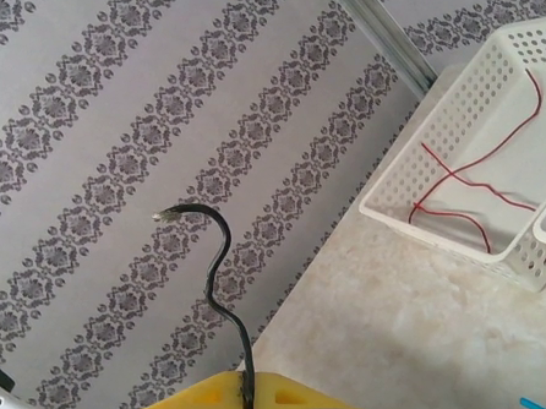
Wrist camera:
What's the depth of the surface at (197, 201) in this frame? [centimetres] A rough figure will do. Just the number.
80
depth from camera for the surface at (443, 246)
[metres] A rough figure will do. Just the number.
0.53
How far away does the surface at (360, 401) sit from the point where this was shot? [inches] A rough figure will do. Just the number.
23
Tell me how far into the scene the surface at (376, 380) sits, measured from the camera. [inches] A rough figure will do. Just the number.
23
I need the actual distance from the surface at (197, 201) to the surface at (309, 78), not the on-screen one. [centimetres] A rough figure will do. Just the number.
30
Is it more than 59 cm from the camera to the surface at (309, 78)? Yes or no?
yes
